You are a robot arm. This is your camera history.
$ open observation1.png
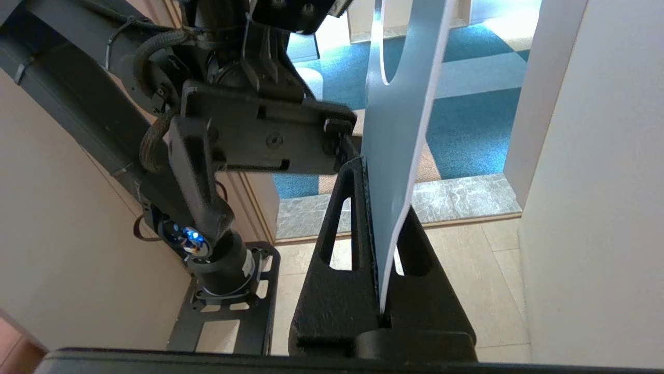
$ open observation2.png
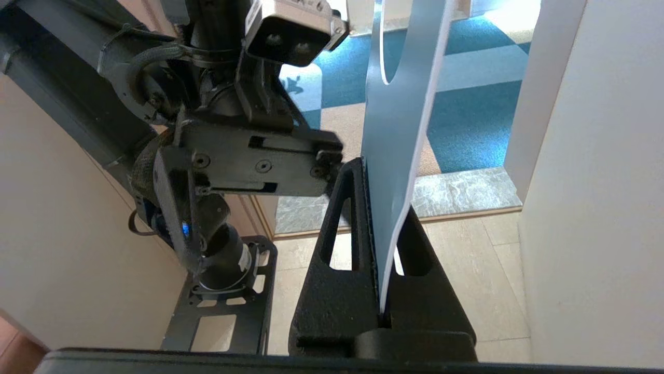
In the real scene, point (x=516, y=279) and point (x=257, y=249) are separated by 0.85 metres, point to point.
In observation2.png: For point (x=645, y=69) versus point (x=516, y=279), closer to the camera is point (x=645, y=69).
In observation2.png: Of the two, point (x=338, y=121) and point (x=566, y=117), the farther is point (x=338, y=121).
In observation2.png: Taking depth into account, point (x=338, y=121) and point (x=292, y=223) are 0.74 metres apart.
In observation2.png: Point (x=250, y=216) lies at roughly 1.13 metres from the camera.
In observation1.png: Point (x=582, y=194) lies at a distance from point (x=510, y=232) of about 0.54 metres.
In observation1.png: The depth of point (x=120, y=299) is 0.80 metres.
